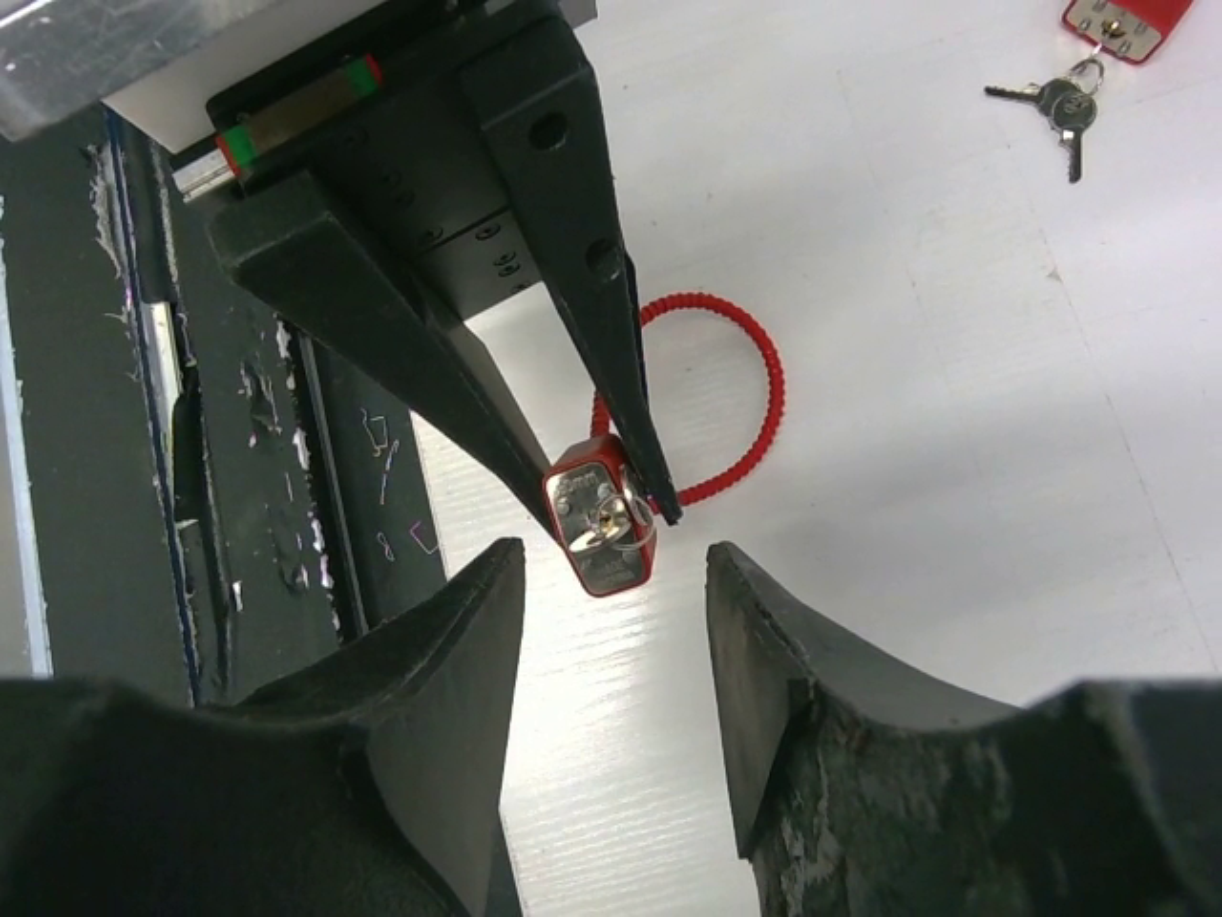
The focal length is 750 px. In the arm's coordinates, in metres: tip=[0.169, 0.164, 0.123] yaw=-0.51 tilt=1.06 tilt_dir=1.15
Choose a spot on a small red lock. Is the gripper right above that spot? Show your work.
Small red lock: pixel (604, 526)
Where the gripper would land: (629, 565)
Offset right in the picture ≈ -0.005 m
Offset up in the picture ≈ 0.009 m
Picture right, in the arm's axes = (cos(yaw), sin(yaw)) = (cos(-0.51), sin(-0.51)) = (0.873, -0.488)
Picture up, in the arm's axes = (-sin(yaw), cos(yaw)) = (0.488, 0.873)
Move = offset right × picture right + offset up × picture up = -0.005 × (0.873, -0.488) + 0.009 × (0.488, 0.873) = (0.000, 0.010) m
New position = tip + move = (0.169, 0.164) + (0.000, 0.010) = (0.169, 0.174) m
Distance to move = √(0.000² + 0.010²) = 0.010 m
Lined up (within 0.02 m)? 0.010 < 0.02, so yes
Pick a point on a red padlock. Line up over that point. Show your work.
Red padlock: pixel (1131, 29)
Where the gripper would land: (629, 565)
Offset right in the picture ≈ 0.163 m
Offset up in the picture ≈ 0.185 m
Picture right, in the arm's axes = (cos(yaw), sin(yaw)) = (cos(-0.51), sin(-0.51)) = (0.873, -0.488)
Picture up, in the arm's axes = (-sin(yaw), cos(yaw)) = (0.488, 0.873)
Move = offset right × picture right + offset up × picture up = 0.163 × (0.873, -0.488) + 0.185 × (0.488, 0.873) = (0.233, 0.082) m
New position = tip + move = (0.169, 0.164) + (0.233, 0.082) = (0.402, 0.246) m
Distance to move = √(0.233² + 0.082²) = 0.247 m
Lined up already (within 0.02 m)? 0.247 ≥ 0.02, so no
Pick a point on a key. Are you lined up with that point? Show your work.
Key: pixel (1075, 109)
Where the gripper would land: (629, 565)
Offset right in the picture ≈ 0.148 m
Offset up in the picture ≈ 0.164 m
Picture right, in the arm's axes = (cos(yaw), sin(yaw)) = (cos(-0.51), sin(-0.51)) = (0.873, -0.488)
Picture up, in the arm's axes = (-sin(yaw), cos(yaw)) = (0.488, 0.873)
Move = offset right × picture right + offset up × picture up = 0.148 × (0.873, -0.488) + 0.164 × (0.488, 0.873) = (0.209, 0.071) m
New position = tip + move = (0.169, 0.164) + (0.209, 0.071) = (0.378, 0.235) m
Distance to move = √(0.209² + 0.071²) = 0.221 m
Lined up (within 0.02 m)? 0.221 ≥ 0.02, so no
